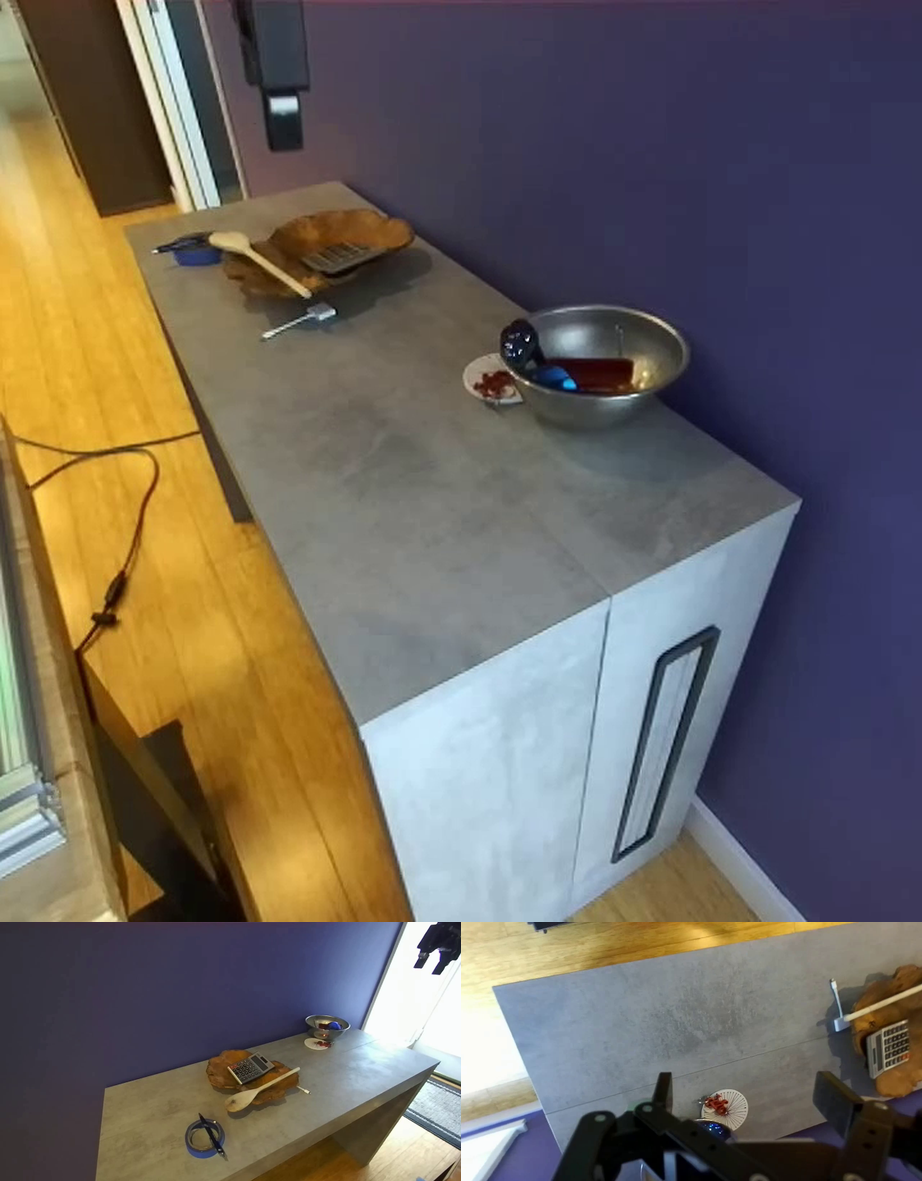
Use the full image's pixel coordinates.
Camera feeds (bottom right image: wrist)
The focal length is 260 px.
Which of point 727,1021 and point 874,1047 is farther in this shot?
point 874,1047

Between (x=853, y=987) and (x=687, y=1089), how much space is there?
40.8cm

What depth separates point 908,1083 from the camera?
0.629m

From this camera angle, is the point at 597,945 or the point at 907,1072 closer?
the point at 907,1072

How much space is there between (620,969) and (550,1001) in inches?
4.78

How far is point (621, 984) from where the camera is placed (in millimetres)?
441

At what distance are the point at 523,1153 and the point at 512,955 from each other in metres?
0.746

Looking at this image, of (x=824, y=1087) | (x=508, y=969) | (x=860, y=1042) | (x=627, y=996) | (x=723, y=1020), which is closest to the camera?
(x=824, y=1087)

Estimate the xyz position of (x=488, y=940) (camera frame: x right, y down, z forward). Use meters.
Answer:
(-0.775, -0.424, 1.001)

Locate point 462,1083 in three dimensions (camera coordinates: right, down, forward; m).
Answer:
(-0.962, 0.130, 1.107)

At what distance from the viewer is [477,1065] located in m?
1.100

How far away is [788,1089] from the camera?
1.921 ft

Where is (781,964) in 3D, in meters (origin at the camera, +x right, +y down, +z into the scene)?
(0.167, -0.167, 0.502)

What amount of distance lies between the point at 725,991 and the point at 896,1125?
407 mm

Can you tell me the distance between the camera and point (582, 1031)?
0.445m

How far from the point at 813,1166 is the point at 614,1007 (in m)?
0.418

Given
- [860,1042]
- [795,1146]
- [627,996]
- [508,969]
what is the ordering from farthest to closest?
[508,969] > [860,1042] > [627,996] > [795,1146]

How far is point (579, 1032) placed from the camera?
444mm

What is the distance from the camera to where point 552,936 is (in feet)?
3.436

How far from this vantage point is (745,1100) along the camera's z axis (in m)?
0.556

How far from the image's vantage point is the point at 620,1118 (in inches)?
4.63

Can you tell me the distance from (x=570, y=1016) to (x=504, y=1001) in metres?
0.095

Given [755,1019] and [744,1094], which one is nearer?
[755,1019]
